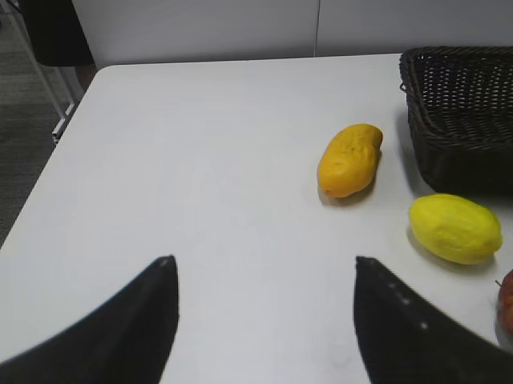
Set the gripper width for the mango: how wide is it? Tell me briefly.
Answer: That'd be about 0.06 meters.
how far apart the basket located at (461, 120) and the mango located at (350, 158)
Tell me briefly.
Answer: Around 0.22 meters.
Now determine: the mango or the basket, which is farther from the camera? Tell me briefly.
Answer: The farther one is the basket.
